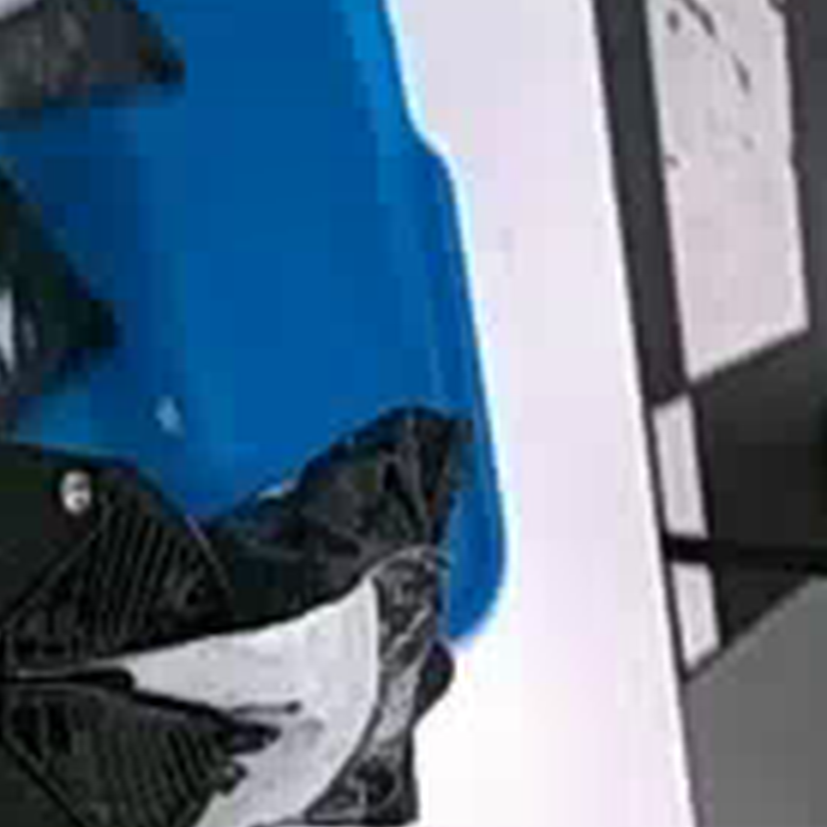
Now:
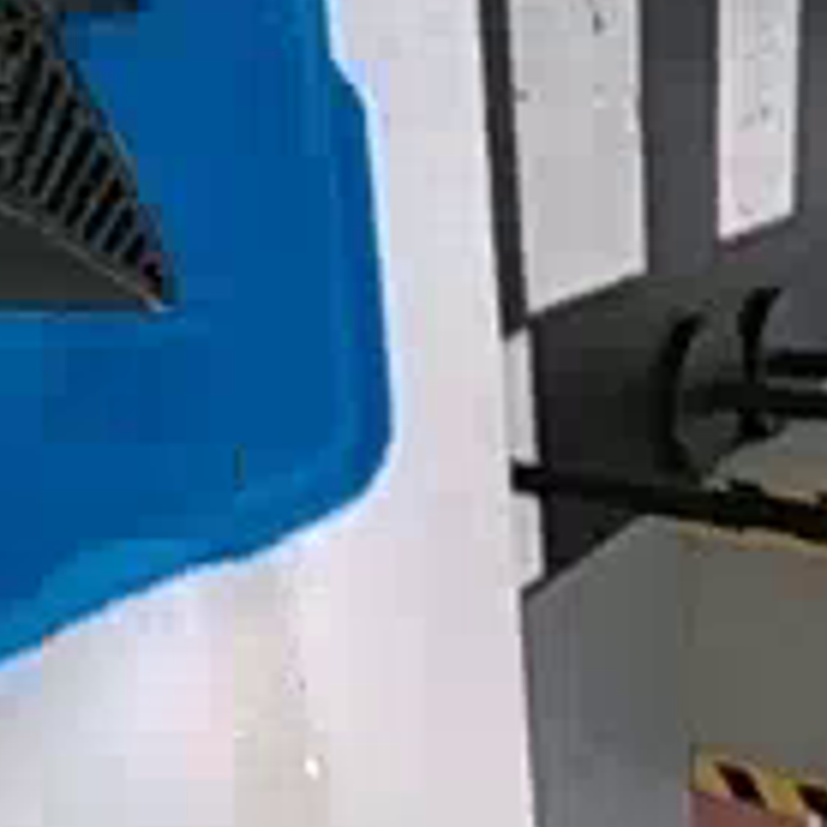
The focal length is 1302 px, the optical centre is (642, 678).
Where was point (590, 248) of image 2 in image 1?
[748, 310]
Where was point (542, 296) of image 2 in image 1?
[700, 363]
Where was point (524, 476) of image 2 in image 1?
[689, 548]
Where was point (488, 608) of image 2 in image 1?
[646, 726]
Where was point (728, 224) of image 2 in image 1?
out of view
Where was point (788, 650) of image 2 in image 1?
out of view
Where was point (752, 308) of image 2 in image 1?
out of view
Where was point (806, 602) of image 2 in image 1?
out of view
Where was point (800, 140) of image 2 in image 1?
out of view
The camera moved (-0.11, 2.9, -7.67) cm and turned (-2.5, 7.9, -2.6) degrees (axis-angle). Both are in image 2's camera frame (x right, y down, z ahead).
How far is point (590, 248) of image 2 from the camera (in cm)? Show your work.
Same point in image 1: (748, 310)
Lens distortion: small
Corrected for the turn = (748, 310) rotated by (2.5, -7.9, 2.6) degrees = (586, 250)
Parallax in x = 586 - 590 = -4 px, too small to triangulate
Estimated depth ≈ 213.7 cm
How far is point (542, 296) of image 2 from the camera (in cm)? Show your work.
Same point in image 1: (700, 363)
Lens distortion: small
Corrected for the turn = (700, 363) rotated by (2.5, -7.9, 2.6) degrees = (536, 300)
Parallax in x = 536 - 542 = -6 px, too small to triangulate
Estimated depth ≈ 204.2 cm
